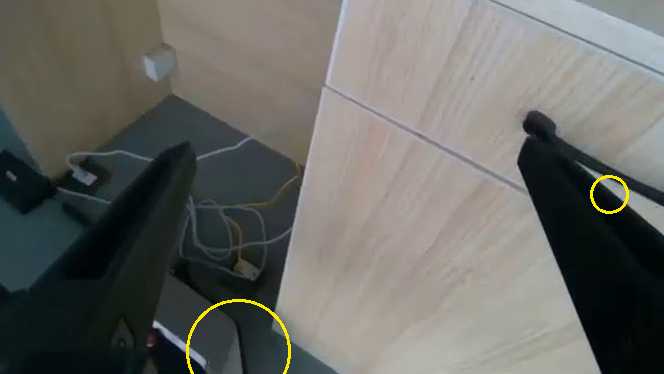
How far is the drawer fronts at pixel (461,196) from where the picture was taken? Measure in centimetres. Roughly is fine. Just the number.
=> 42
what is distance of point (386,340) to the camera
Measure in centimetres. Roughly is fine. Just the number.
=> 85
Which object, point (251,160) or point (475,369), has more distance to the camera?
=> point (251,160)
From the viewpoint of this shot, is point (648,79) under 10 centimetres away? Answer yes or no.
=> no
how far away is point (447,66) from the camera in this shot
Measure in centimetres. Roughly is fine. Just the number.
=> 31
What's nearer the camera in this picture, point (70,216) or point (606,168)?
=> point (606,168)
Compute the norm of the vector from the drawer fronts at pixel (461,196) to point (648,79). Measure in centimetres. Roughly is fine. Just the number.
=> 19
